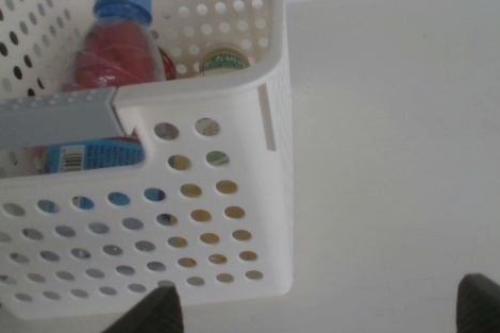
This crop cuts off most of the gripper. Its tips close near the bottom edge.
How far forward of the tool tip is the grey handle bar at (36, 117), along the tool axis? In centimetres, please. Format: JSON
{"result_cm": 7.3}
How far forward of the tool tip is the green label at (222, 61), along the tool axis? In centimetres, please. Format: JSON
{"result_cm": 27.5}
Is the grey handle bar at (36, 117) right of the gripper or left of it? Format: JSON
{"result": "left"}
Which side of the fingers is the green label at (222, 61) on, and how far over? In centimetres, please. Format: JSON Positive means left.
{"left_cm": 6.8}
